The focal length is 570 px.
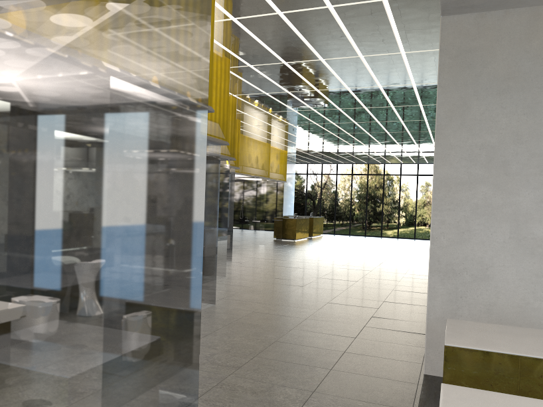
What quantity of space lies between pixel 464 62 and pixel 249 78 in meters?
7.69

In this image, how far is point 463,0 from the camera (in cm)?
855

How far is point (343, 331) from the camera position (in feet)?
38.7

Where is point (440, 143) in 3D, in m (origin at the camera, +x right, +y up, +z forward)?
(2.44, 0.89, 9.21)

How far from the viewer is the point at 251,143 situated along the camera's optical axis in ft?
99.8

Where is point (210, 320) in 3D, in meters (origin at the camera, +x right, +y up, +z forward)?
(-1.28, -2.45, 11.85)

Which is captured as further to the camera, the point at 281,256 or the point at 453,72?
the point at 281,256

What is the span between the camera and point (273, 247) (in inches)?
1281

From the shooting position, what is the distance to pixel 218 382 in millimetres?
7817

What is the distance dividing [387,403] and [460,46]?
5.21m

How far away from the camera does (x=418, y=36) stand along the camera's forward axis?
39.9 ft

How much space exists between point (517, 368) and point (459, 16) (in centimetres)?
534

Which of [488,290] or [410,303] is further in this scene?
[410,303]

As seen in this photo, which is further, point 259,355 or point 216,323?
point 216,323

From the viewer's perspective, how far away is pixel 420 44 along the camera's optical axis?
12.8 metres

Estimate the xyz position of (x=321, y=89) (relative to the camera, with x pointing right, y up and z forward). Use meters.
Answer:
(1.43, 3.36, 17.66)

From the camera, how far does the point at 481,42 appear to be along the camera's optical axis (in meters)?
9.08

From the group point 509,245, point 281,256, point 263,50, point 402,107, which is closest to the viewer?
point 509,245

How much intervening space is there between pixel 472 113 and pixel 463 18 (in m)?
1.40

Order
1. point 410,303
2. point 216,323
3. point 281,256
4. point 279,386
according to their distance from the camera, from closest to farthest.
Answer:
point 279,386 < point 216,323 < point 410,303 < point 281,256

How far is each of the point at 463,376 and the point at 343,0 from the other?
251 inches

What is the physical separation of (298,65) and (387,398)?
8906 millimetres

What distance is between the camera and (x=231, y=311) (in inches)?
513
